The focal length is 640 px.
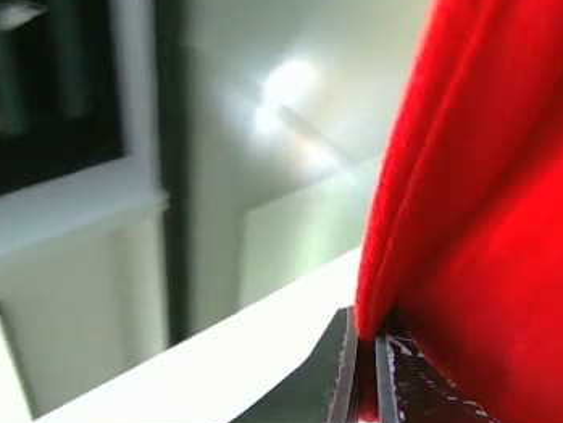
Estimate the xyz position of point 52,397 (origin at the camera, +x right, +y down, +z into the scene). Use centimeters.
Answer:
(-77.1, 63.6, 224.2)

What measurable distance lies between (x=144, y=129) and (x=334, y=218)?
610 millimetres

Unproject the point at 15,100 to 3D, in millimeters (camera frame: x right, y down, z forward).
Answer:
(-583, -242, 1514)

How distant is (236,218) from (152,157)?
28.8 centimetres

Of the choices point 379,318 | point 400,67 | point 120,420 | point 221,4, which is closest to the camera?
point 379,318

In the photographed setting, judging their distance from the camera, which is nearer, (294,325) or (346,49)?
(294,325)

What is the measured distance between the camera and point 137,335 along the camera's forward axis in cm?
223.8

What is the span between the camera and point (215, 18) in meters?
1.289

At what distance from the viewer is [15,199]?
168.4 centimetres

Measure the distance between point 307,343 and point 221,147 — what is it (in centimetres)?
93.8

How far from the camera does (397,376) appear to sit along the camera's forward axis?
96 mm

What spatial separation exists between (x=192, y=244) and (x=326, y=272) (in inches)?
45.15

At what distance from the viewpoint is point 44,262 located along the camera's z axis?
5.563ft

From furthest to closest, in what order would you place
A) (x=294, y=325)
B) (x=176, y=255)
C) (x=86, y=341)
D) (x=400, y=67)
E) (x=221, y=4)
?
(x=86, y=341), (x=176, y=255), (x=221, y=4), (x=400, y=67), (x=294, y=325)

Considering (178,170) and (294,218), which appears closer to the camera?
(294,218)

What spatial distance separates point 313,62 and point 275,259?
520 millimetres

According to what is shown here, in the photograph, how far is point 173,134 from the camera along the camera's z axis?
161.4 centimetres

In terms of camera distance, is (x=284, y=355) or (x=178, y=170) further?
(x=178, y=170)

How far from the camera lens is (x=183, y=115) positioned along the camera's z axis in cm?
154.2

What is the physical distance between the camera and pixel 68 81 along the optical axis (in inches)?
61.26

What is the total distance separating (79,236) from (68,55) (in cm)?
45.0

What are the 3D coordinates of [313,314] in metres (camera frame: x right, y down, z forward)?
(0.031, 0.098, 0.606)

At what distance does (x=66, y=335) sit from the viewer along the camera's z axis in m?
2.102
